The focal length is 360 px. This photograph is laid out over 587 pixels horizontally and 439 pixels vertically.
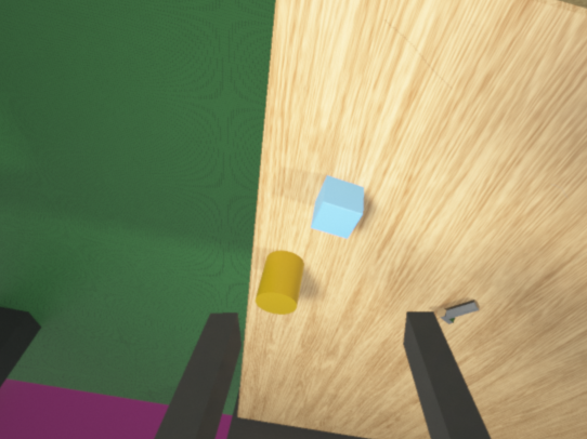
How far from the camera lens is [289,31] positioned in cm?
16.5

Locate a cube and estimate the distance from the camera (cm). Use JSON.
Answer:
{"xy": [338, 207], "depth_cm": 20.6}

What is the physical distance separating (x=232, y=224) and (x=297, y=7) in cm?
160.0

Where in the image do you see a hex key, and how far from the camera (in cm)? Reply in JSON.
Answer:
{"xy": [457, 310], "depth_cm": 29.8}

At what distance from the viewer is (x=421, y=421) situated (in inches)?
21.84

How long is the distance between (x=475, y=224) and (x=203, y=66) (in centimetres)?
114.0

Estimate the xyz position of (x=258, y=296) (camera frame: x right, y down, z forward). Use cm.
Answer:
(-2.4, 5.7, 26.6)

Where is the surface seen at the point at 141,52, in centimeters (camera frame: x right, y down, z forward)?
(-46.9, -52.2, 118.3)

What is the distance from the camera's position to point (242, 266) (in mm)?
1974

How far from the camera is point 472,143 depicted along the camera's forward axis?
188 millimetres

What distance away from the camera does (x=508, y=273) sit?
0.261 metres

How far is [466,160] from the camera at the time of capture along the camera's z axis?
19.6 cm

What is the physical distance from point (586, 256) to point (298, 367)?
339 mm

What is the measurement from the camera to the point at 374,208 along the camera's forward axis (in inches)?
9.27

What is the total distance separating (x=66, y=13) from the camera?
113.8 cm

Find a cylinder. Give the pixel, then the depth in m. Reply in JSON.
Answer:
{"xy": [281, 282], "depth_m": 0.265}
